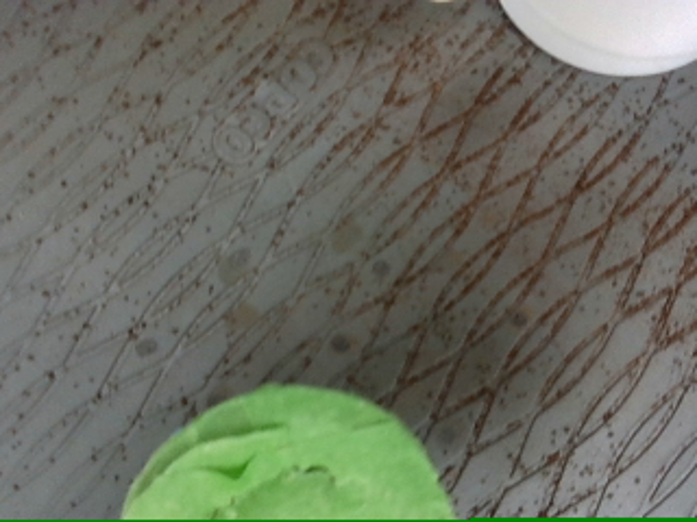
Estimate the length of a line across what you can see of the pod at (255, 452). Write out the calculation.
Actual size ≈ 4.1 cm
Opposite edges: (153, 452), (425, 452)
Apparent size = 425 - 153 = 272 px
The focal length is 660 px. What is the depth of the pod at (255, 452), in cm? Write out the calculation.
Distance = focal length × actual size / apparent size = 660 × 4.1 / 272 = 9.9 cm
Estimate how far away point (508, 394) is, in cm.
14.4
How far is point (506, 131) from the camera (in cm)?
15.3
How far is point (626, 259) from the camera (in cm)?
14.9
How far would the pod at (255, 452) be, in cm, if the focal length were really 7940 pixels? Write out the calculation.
Distance = focal length × actual size / apparent size = 7940 × 4.1 / 272 = 119.7 cm
